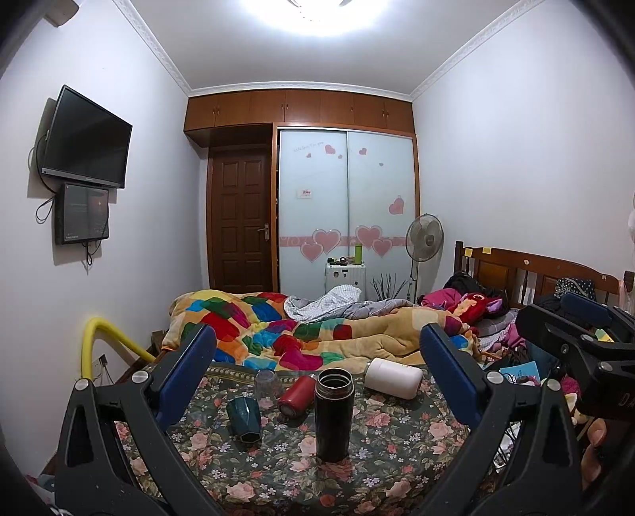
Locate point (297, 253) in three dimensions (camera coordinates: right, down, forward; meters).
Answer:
(-0.202, -0.021, 2.417)

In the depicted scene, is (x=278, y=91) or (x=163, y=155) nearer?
(x=163, y=155)

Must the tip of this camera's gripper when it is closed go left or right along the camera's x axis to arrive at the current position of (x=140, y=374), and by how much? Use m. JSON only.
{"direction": "left", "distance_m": 0.071}

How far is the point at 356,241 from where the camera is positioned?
2.447 metres

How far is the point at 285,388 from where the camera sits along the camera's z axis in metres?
0.617

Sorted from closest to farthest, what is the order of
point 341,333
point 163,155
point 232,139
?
point 341,333 → point 163,155 → point 232,139

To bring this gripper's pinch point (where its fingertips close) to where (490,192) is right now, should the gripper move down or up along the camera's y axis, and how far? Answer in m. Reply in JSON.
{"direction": "up", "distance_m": 0.477}

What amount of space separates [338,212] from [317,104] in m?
1.184

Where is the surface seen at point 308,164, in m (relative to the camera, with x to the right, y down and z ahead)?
(-0.089, -0.918, 2.325)

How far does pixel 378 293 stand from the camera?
2.475m

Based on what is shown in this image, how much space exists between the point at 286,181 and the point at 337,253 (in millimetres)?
879

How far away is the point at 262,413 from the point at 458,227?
6.382ft

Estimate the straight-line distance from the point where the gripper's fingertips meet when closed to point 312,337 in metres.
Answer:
0.936

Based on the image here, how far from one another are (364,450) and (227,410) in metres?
0.290

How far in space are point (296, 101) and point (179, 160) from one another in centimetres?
135.8

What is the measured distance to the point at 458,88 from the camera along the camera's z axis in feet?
4.668

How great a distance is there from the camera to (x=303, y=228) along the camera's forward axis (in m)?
2.398

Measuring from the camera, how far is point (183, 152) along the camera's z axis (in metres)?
2.188

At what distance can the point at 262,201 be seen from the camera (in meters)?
2.880

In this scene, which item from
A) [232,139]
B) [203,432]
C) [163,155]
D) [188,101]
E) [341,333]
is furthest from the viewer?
[232,139]

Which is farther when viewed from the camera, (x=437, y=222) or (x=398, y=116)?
(x=398, y=116)

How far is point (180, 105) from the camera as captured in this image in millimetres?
1861

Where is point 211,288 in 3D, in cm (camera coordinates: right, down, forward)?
(-137.6, 42.5, 294.2)

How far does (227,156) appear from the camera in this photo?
277.8 centimetres

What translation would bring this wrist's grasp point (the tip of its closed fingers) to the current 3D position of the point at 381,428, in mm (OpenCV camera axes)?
(135, 332, 281)

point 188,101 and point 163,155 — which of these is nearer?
point 163,155

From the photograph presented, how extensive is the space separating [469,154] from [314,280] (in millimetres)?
1852
